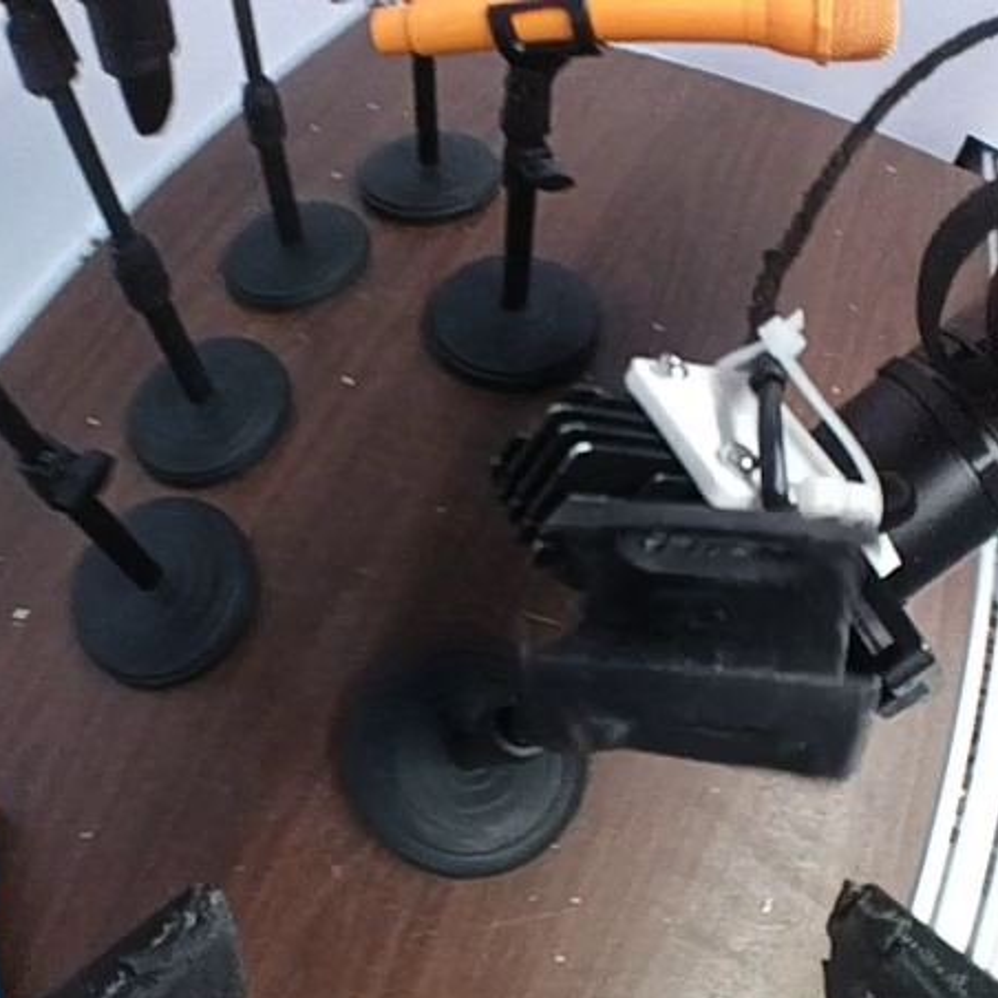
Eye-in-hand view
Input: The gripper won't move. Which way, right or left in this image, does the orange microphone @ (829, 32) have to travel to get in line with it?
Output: left
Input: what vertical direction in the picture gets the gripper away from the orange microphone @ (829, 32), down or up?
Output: down
